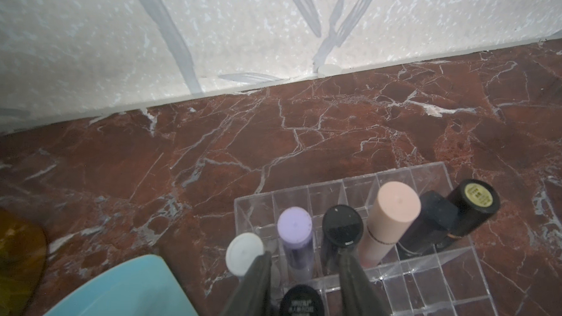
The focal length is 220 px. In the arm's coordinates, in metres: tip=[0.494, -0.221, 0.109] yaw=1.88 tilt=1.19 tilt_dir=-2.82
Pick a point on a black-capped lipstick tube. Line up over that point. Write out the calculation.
Black-capped lipstick tube: pixel (301, 310)
Spot straight below the gripper: (308, 299)
Error right in the image ≈ -0.001 m
Error up in the image ≈ -0.014 m
Image right, in the arm's axes = (cos(yaw), sin(yaw)) = (cos(1.88), sin(1.88)) = (-0.304, 0.953)
Image up, in the arm's axes = (-sin(yaw), cos(yaw)) = (-0.953, -0.304)
Move = error right · image right + error up · image up = -0.001 · (-0.304, 0.953) + (-0.014) · (-0.953, -0.304) = (0.014, 0.003) m
New position = tip + move = (0.494, -0.221) + (0.014, 0.003) = (0.508, -0.218) m
Distance to move = √(0.014² + 0.003²) = 0.014 m
Already lined up (within 0.02 m)? 0.014 < 0.02, so yes
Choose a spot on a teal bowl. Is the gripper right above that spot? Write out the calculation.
Teal bowl: pixel (113, 302)
Spot straight below the gripper: (308, 299)
Error right in the image ≈ -0.153 m
Error up in the image ≈ -0.002 m
Image right, in the arm's axes = (cos(yaw), sin(yaw)) = (cos(1.88), sin(1.88)) = (-0.304, 0.953)
Image up, in the arm's axes = (-sin(yaw), cos(yaw)) = (-0.953, -0.304)
Move = error right · image right + error up · image up = -0.153 · (-0.304, 0.953) + (-0.002) · (-0.953, -0.304) = (0.048, -0.145) m
New position = tip + move = (0.494, -0.221) + (0.048, -0.145) = (0.542, -0.366) m
Distance to move = √(0.048² + (-0.145)²) = 0.153 m
Lined up (within 0.02 m)? 0.153 ≥ 0.02, so no
